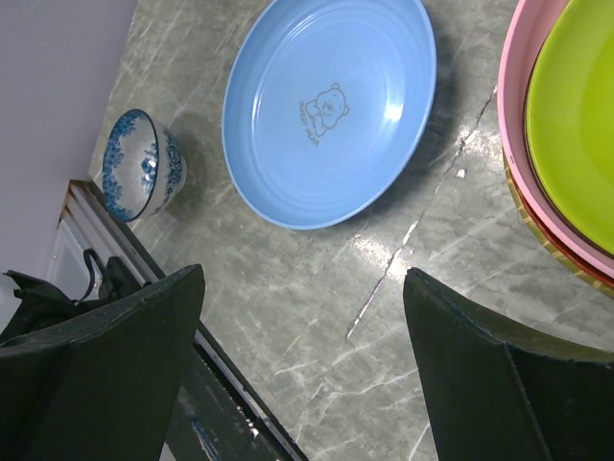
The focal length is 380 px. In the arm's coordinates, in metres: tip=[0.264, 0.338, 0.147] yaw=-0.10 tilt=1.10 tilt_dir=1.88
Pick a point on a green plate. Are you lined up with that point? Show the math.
Green plate: pixel (576, 115)
Spot straight below the gripper: (431, 269)
Offset right in the image ≈ 0.088 m
Offset up in the image ≈ 0.071 m
Image right, in the arm's axes = (cos(yaw), sin(yaw)) = (cos(-0.10), sin(-0.10)) = (0.995, -0.100)
Image up, in the arm's axes = (-sin(yaw), cos(yaw)) = (0.100, 0.995)
Move = offset right * image right + offset up * image up = 0.088 * (0.995, -0.100) + 0.071 * (0.100, 0.995) = (0.095, 0.062) m
Goal = tip + move = (0.264, 0.338) + (0.095, 0.062) = (0.359, 0.400) m
Distance to move = sqrt(0.095^2 + 0.062^2) = 0.113 m
Lined up (within 0.02 m)? 0.113 >= 0.02, so no
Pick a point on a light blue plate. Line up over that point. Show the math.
Light blue plate: pixel (331, 106)
Spot straight below the gripper: (431, 269)
Offset right in the image ≈ -0.074 m
Offset up in the image ≈ 0.129 m
Image right, in the arm's axes = (cos(yaw), sin(yaw)) = (cos(-0.10), sin(-0.10)) = (0.995, -0.100)
Image up, in the arm's axes = (-sin(yaw), cos(yaw)) = (0.100, 0.995)
Move = offset right * image right + offset up * image up = -0.074 * (0.995, -0.100) + 0.129 * (0.100, 0.995) = (-0.061, 0.136) m
Goal = tip + move = (0.264, 0.338) + (-0.061, 0.136) = (0.203, 0.474) m
Distance to move = sqrt((-0.061)^2 + 0.136^2) = 0.149 m
Lined up already (within 0.02 m)? 0.149 >= 0.02, so no
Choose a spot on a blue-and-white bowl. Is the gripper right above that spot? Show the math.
Blue-and-white bowl: pixel (140, 163)
Spot straight below the gripper: (431, 269)
Offset right in the image ≈ -0.337 m
Offset up in the image ≈ 0.120 m
Image right, in the arm's axes = (cos(yaw), sin(yaw)) = (cos(-0.10), sin(-0.10)) = (0.995, -0.100)
Image up, in the arm's axes = (-sin(yaw), cos(yaw)) = (0.100, 0.995)
Move = offset right * image right + offset up * image up = -0.337 * (0.995, -0.100) + 0.120 * (0.100, 0.995) = (-0.323, 0.153) m
Goal = tip + move = (0.264, 0.338) + (-0.323, 0.153) = (-0.059, 0.491) m
Distance to move = sqrt((-0.323)^2 + 0.153^2) = 0.357 m
Lined up (within 0.02 m)? 0.357 >= 0.02, so no
